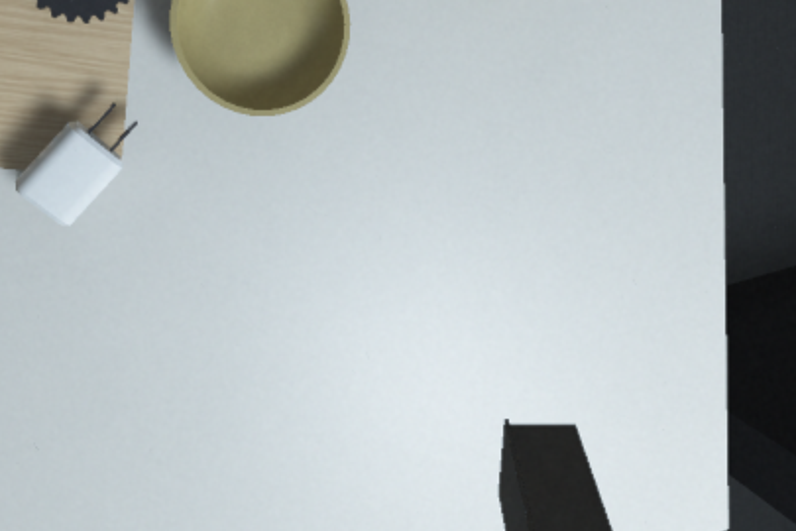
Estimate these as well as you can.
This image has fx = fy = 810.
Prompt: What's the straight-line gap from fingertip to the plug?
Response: 26.8 cm

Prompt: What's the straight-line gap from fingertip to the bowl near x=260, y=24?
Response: 29.9 cm

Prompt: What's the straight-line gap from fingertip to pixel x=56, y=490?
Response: 34.2 cm

